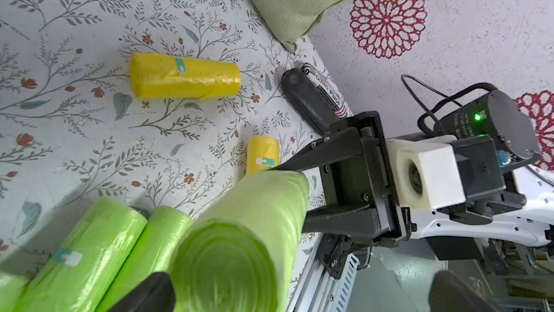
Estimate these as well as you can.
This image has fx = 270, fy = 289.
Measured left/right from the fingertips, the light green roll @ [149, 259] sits 14.9cm left.
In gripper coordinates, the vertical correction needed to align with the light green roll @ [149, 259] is 13.0cm down.
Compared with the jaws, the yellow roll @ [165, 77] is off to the left.
